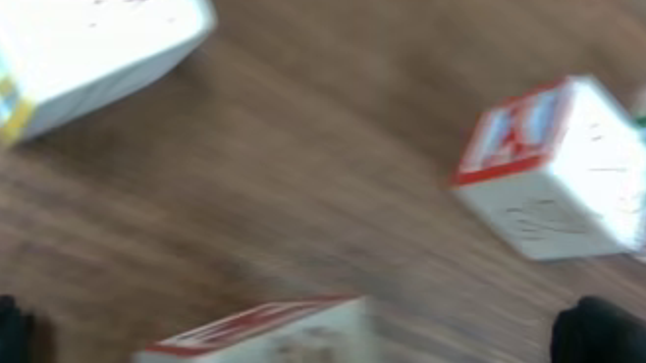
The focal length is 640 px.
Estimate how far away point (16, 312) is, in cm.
9.3
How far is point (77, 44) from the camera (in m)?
0.09
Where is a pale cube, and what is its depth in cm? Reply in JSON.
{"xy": [558, 165], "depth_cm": 13.7}
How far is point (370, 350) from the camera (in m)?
0.10
